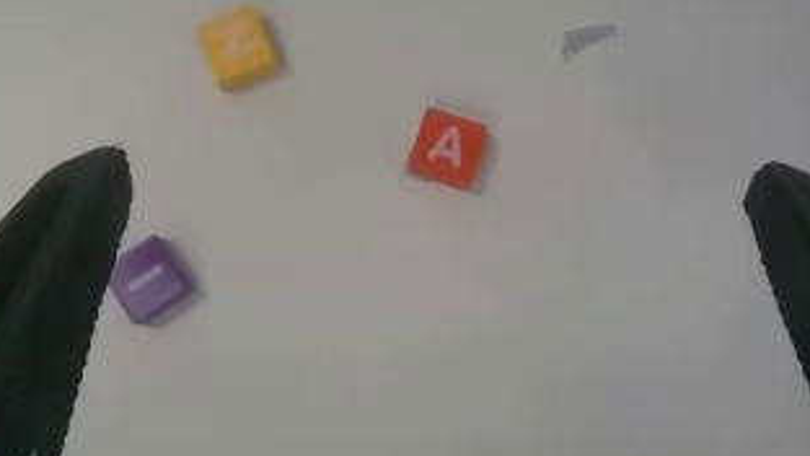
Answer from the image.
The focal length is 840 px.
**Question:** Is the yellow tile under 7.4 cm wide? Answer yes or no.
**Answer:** yes

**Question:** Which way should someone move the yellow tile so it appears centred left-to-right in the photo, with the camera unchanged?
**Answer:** right

